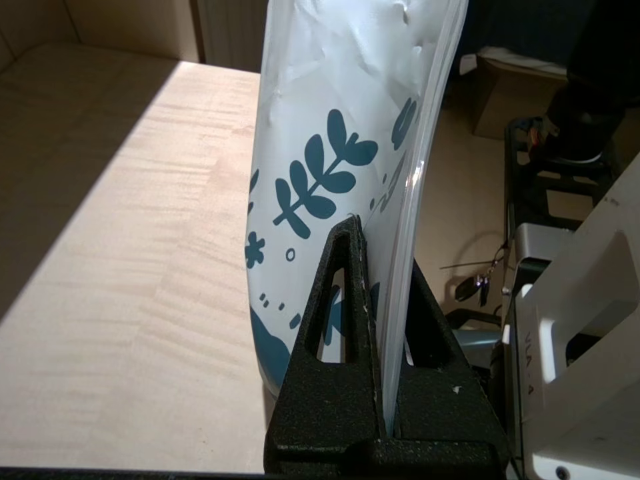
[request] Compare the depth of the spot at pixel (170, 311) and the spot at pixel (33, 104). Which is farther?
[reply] The spot at pixel (33, 104).
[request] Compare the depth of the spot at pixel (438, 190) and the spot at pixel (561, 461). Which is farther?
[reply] The spot at pixel (438, 190).
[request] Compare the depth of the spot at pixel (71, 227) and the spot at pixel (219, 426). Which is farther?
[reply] The spot at pixel (71, 227).
